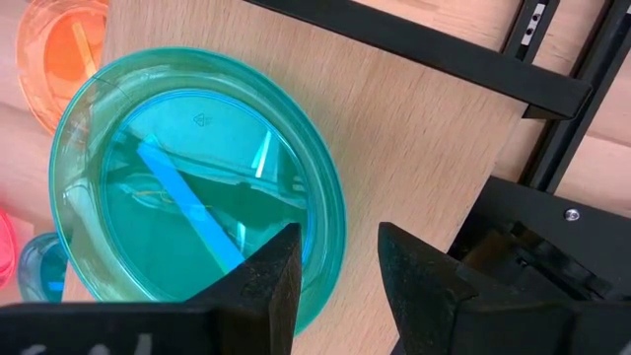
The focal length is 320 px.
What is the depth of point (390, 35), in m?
0.101
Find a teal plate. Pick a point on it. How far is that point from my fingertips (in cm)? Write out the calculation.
Where the fingertips would meet: at (344, 234), depth ≈ 10.9 cm
Teal plate: at (187, 177), depth ≈ 16.5 cm
Ahead = object depth - fingertip depth = 16.5 - 10.9 = 5.6 cm
Right of the fingertips ≈ -7.5 cm
Down from the fingertips ≈ -1.9 cm
Straight-line distance = √(ahead² + right² + down²) = √(5.6² + (-7.5)² + (-1.9)²) = 9.6 cm
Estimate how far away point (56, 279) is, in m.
0.405
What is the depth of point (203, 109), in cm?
15.6
